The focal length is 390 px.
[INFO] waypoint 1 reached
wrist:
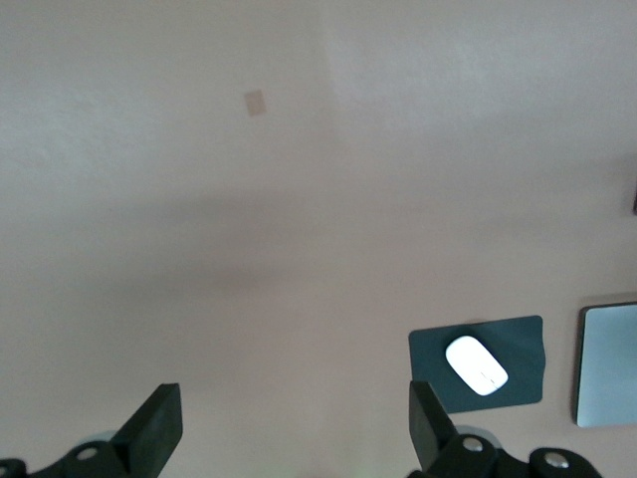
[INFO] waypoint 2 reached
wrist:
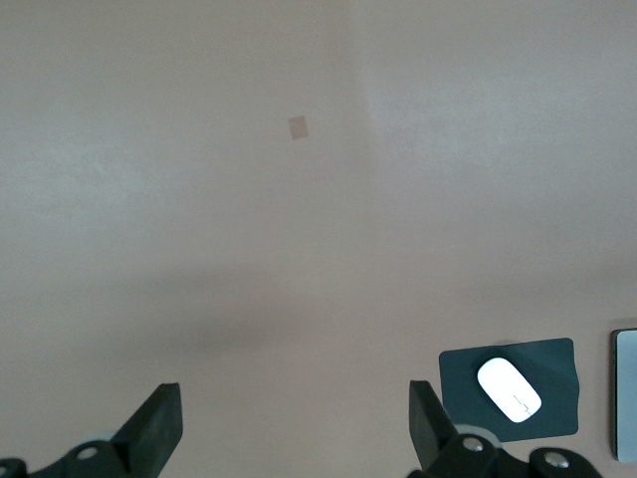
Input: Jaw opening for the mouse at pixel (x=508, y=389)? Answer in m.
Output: Approximately 0.057 m
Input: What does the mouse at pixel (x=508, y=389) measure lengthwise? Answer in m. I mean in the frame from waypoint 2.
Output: Approximately 0.107 m
